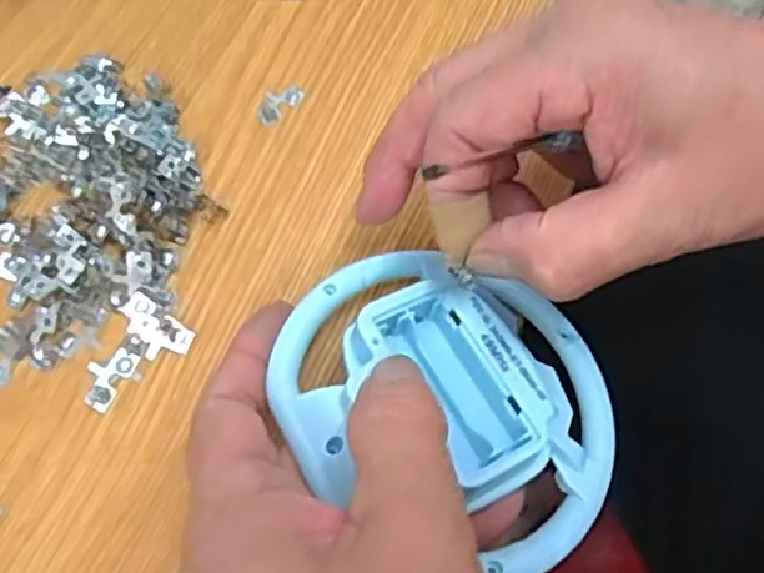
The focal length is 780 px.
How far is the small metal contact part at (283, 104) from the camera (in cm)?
31.2
